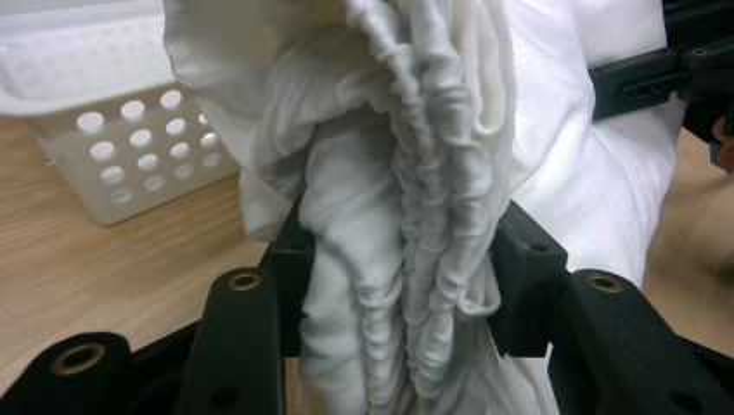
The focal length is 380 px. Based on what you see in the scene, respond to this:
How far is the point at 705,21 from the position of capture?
0.177 metres

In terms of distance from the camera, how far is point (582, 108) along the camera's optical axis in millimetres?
134

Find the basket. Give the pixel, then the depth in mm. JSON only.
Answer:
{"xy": [104, 128], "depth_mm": 141}

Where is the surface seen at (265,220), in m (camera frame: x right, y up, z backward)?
(-0.029, -0.004, -0.111)

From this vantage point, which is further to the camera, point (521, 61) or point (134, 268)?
point (134, 268)

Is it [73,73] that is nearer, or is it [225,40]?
[225,40]

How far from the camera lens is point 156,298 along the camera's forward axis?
172 mm

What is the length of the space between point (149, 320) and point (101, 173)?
0.067 metres

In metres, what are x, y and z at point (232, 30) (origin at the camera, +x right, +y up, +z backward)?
(-0.032, 0.042, -0.089)

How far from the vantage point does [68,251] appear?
17.4 cm

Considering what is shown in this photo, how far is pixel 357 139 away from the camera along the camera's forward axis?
0.281 ft

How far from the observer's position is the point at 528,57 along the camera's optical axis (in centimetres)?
12.2

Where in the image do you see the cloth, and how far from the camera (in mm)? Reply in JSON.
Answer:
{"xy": [399, 217], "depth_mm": 84}

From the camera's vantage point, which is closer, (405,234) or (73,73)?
(405,234)

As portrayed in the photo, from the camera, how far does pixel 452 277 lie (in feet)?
0.250

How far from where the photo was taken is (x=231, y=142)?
0.112 meters

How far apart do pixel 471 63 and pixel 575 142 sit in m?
0.079

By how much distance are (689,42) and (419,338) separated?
208 mm

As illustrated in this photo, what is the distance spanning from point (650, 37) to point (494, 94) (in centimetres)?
15.0
